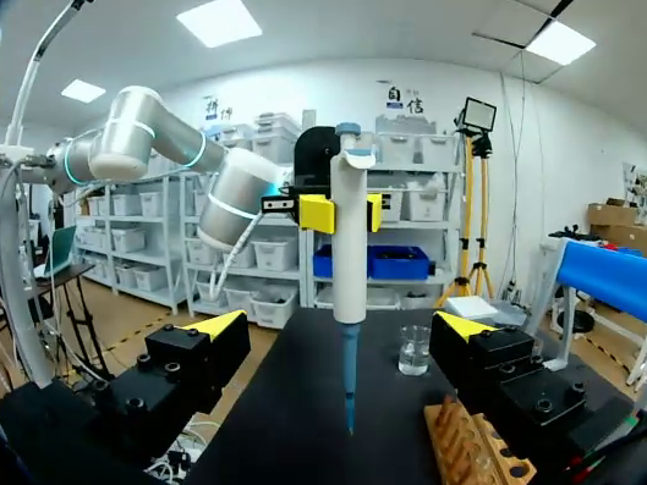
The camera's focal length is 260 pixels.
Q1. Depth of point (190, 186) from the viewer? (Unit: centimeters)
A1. Depth: 238.8cm.

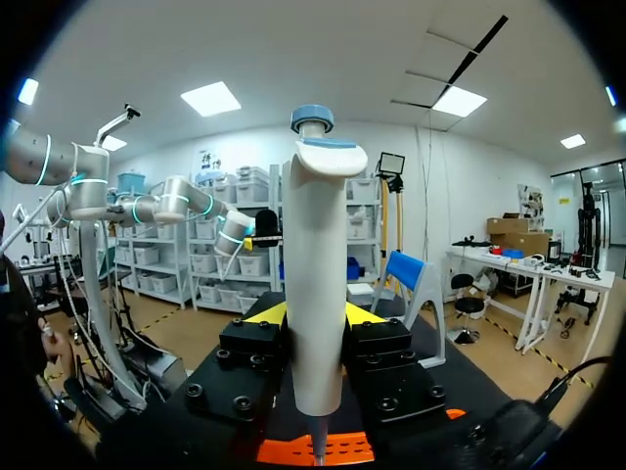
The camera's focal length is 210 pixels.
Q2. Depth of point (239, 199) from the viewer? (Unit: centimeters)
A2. Depth: 226.7cm.

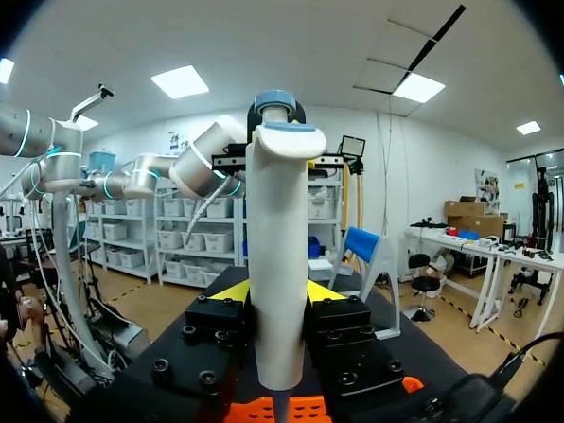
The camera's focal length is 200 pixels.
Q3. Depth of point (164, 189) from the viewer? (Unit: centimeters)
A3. Depth: 253.9cm.

